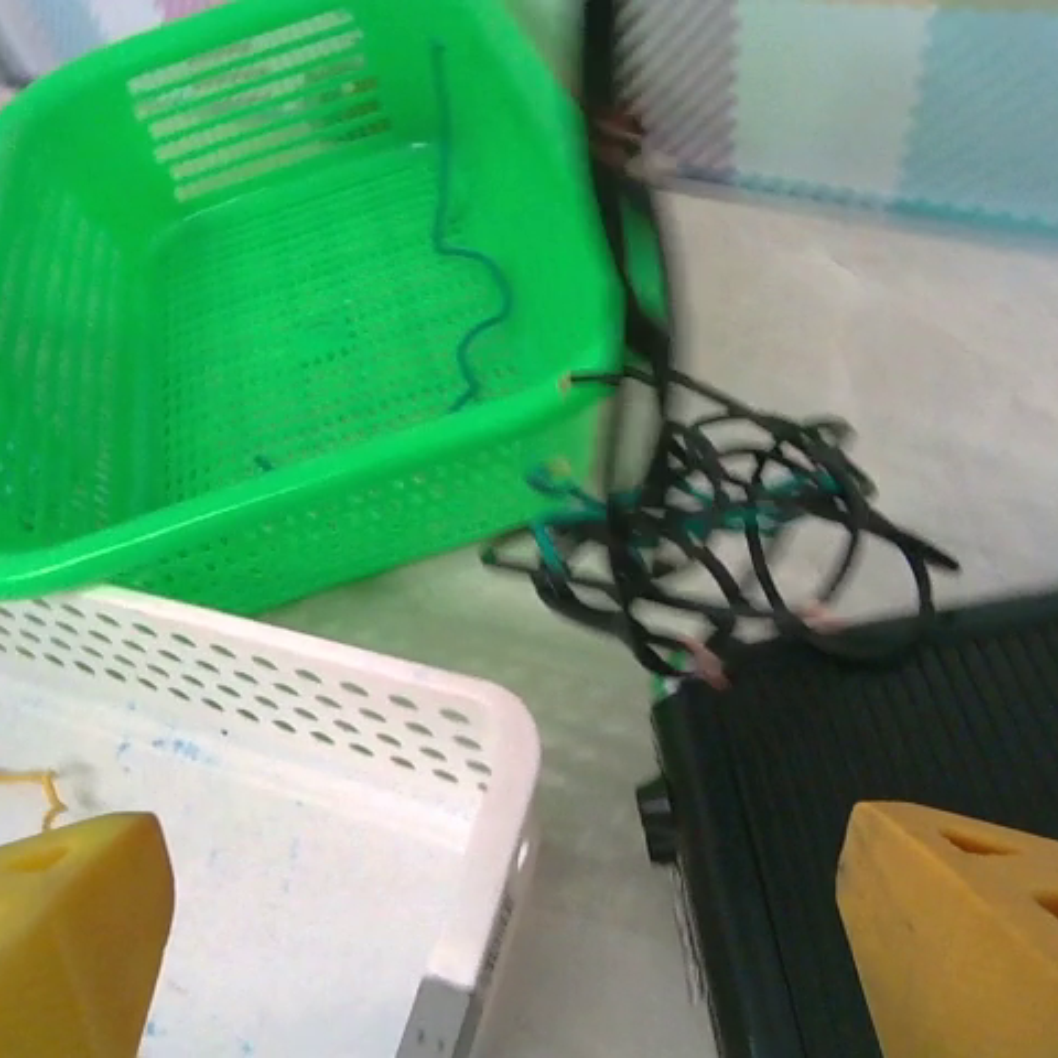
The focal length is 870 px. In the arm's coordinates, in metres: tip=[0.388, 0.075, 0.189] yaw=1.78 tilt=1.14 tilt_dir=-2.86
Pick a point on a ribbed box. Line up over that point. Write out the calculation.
Ribbed box: at (942, 728)
Going straight down, the gripper lands: below the image
Error right in the image: about 0.085 m
Error up in the image: about 0.059 m
Image right, in the arm's axes = (cos(yaw), sin(yaw)) = (cos(1.78), sin(1.78)) = (-0.208, 0.978)
Image up, in the arm's axes = (-sin(yaw), cos(yaw)) = (-0.978, -0.208)
Move = error right * image right + error up * image up = 0.085 * (-0.208, 0.978) + 0.059 * (-0.978, -0.208) = (-0.075, 0.071) m
New position = tip + move = (0.388, 0.075) + (-0.075, 0.071) = (0.313, 0.146) m
Length of the move = sqrt((-0.075)^2 + 0.071^2) = 0.103 m
Lined up before the move (within 0.02 m)? 0.103 >= 0.02, so no
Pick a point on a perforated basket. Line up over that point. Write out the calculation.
Perforated basket: at (303, 728)
Going straight down, the gripper lands: below the image
Error right in the image: about -0.090 m
Error up in the image: about 0.094 m
Image right, in the arm's axes = (cos(yaw), sin(yaw)) = (cos(1.78), sin(1.78)) = (-0.208, 0.978)
Image up, in the arm's axes = (-sin(yaw), cos(yaw)) = (-0.978, -0.208)
Move = error right * image right + error up * image up = -0.090 * (-0.208, 0.978) + 0.094 * (-0.978, -0.208) = (-0.073, -0.108) m
New position = tip + move = (0.388, 0.075) + (-0.073, -0.108) = (0.315, -0.033) m
Length of the move = sqrt((-0.073)^2 + (-0.108)^2) = 0.130 m
Lined up before the move (within 0.02 m)? 0.130 >= 0.02, so no
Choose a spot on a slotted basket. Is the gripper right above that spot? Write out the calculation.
Slotted basket: at (236, 331)
Going straight down, the gripper lands: below the image
Error right in the image: about -0.166 m
Error up in the image: about 0.333 m
Image right, in the arm's axes = (cos(yaw), sin(yaw)) = (cos(1.78), sin(1.78)) = (-0.208, 0.978)
Image up, in the arm's axes = (-sin(yaw), cos(yaw)) = (-0.978, -0.208)
Move = error right * image right + error up * image up = -0.166 * (-0.208, 0.978) + 0.333 * (-0.978, -0.208) = (-0.291, -0.232) m
New position = tip + move = (0.388, 0.075) + (-0.291, -0.232) = (0.097, -0.157) m
Length of the move = sqrt((-0.291)^2 + (-0.232)^2) = 0.372 m
Lined up (within 0.02 m)? 0.372 >= 0.02, so no
